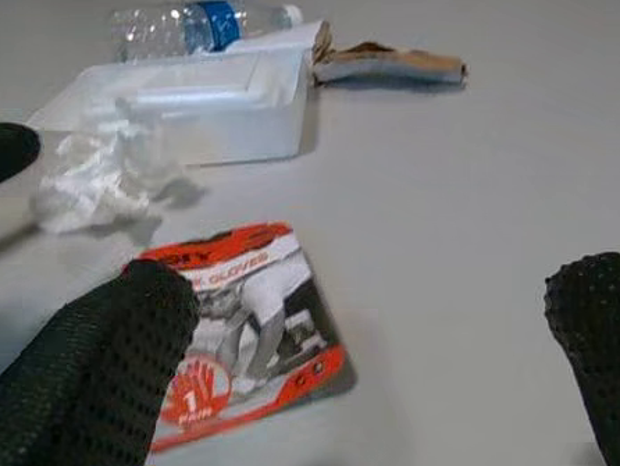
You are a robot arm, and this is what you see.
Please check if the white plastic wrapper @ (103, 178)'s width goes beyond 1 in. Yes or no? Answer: Yes.
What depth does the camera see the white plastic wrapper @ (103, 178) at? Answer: Close to 10.7 in.
